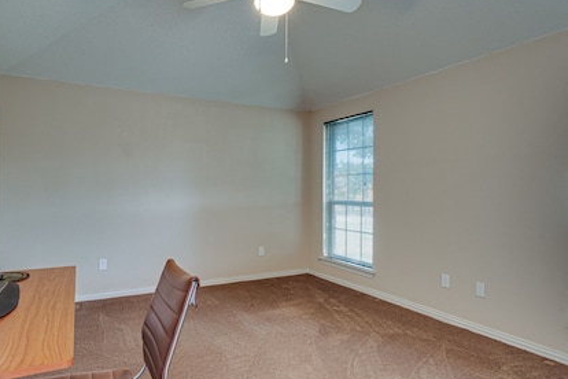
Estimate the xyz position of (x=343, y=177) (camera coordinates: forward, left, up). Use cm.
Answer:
(477, -74, 14)

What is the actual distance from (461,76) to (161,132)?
3.12 m

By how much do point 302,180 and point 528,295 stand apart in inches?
117

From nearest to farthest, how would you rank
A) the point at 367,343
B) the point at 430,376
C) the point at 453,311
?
the point at 430,376
the point at 367,343
the point at 453,311

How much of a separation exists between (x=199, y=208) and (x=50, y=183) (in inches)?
65.0

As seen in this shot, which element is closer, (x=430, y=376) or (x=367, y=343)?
(x=430, y=376)

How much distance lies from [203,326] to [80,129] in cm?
243

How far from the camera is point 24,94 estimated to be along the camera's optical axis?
3.38 m

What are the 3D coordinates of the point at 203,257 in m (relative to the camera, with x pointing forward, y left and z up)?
(4.38, 1.03, -0.86)

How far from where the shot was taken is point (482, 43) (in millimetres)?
3144

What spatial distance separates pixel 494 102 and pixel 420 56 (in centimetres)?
77

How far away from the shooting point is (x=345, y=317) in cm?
343

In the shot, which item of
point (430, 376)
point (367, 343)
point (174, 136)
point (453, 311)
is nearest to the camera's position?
point (430, 376)

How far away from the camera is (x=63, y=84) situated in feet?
11.7

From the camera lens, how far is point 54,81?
3.53 metres

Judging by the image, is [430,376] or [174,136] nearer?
[430,376]

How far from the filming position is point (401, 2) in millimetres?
3142

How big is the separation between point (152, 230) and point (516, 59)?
3.79 meters

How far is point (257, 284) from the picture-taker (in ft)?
14.8

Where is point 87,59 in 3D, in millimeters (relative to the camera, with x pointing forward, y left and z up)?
(3471, 1991, 1293)

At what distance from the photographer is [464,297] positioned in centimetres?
332

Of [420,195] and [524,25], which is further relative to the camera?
[420,195]

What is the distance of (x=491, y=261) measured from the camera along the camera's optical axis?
10.3 ft
